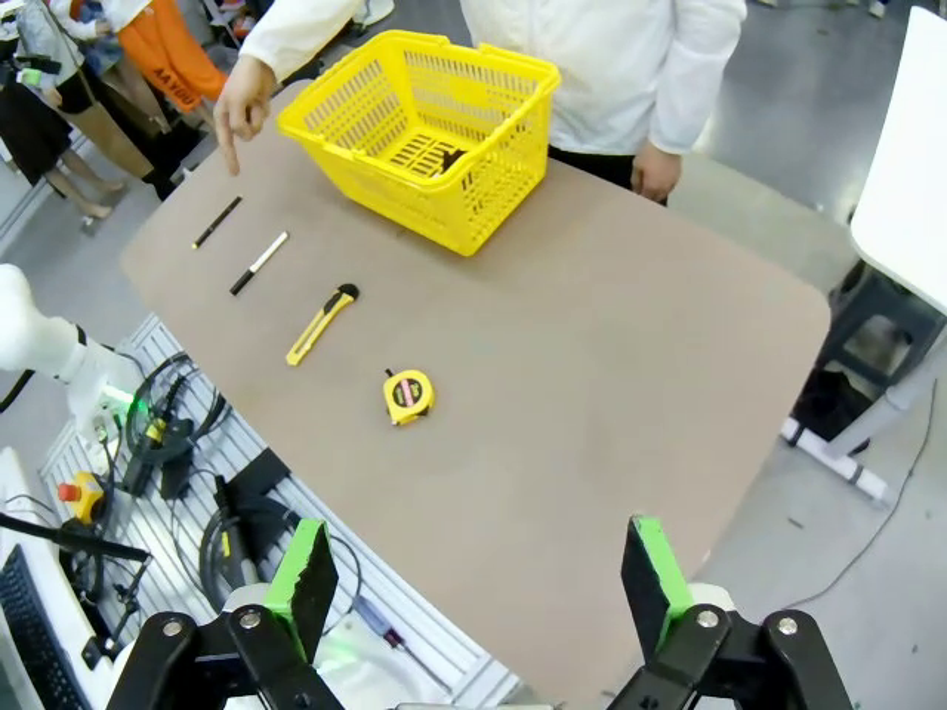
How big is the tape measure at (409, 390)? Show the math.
Real span ≈ 6.5 cm
Endpoints: (409, 370), (409, 422)
Apparent span = 422 − 370 = 52 px
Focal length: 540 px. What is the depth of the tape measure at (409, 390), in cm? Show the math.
Depth = focal length × real span / apparent span = 540 × 6.5 / 52 = 67.5 cm
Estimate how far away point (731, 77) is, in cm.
209.5
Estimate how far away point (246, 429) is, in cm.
87.7
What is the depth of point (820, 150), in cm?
183.1
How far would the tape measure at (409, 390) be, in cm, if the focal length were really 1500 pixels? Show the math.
Depth = focal length × real span / apparent span = 1500 × 6.5 / 52 = 187.5 cm
